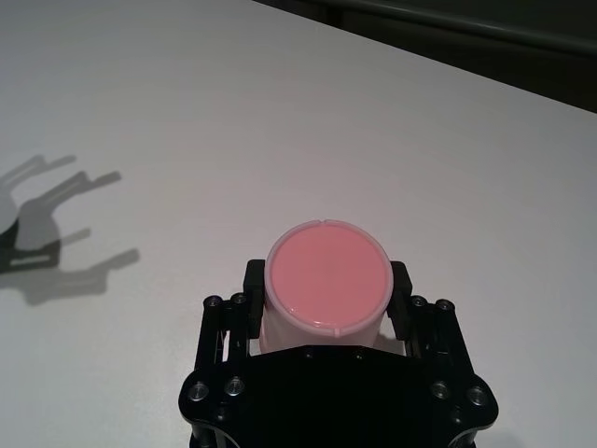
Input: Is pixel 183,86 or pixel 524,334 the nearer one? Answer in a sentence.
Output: Pixel 524,334 is closer to the camera.
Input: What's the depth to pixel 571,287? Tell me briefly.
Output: Close to 9.7 inches.
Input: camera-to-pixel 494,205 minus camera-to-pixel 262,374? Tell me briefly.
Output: Around 6.7 inches deeper.
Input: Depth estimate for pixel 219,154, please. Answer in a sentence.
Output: I'd say 12.6 inches.
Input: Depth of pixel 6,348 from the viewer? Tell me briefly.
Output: 9.7 inches or so.
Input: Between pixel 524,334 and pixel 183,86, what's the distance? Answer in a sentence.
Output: They're about 14.2 inches apart.
